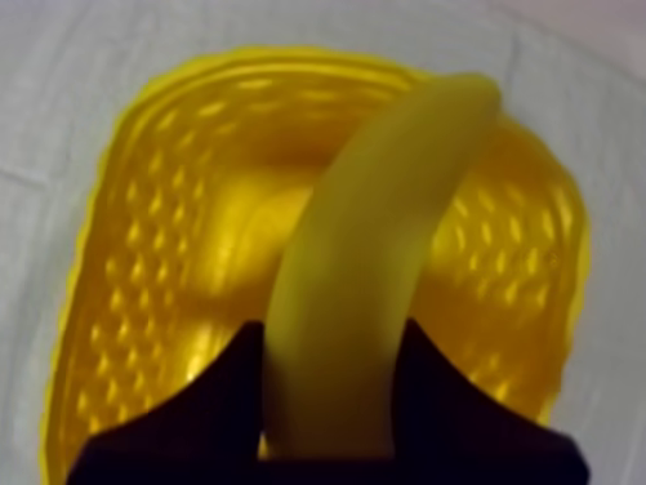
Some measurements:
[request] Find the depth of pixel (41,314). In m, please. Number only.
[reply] 0.256
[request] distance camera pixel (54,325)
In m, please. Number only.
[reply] 0.256
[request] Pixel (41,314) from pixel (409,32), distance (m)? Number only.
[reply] 0.272
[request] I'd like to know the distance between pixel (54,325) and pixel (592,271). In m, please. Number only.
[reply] 0.322
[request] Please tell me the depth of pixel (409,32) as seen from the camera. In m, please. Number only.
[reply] 0.277
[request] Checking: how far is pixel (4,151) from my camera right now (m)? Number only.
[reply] 0.260
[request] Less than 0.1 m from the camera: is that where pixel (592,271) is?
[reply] no
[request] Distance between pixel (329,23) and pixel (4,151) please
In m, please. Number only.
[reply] 0.213
